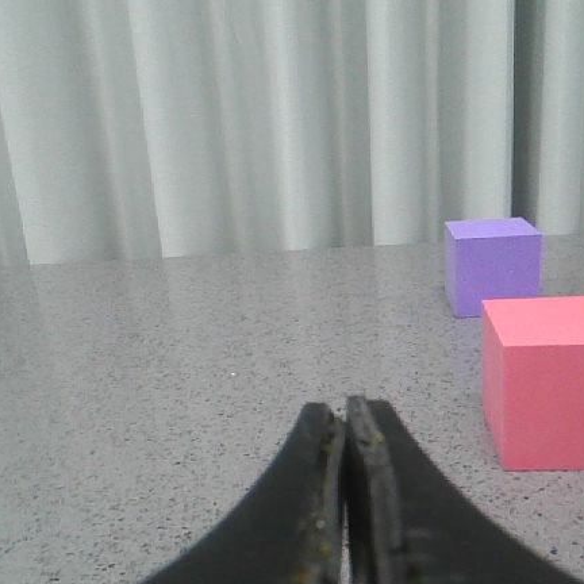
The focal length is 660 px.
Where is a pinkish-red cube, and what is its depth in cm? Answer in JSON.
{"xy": [564, 383], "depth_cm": 28.1}
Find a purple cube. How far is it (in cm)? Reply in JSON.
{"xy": [492, 265], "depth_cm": 47.4}
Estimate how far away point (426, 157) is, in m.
0.712
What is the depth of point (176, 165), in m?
0.699
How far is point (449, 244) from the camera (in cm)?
49.9
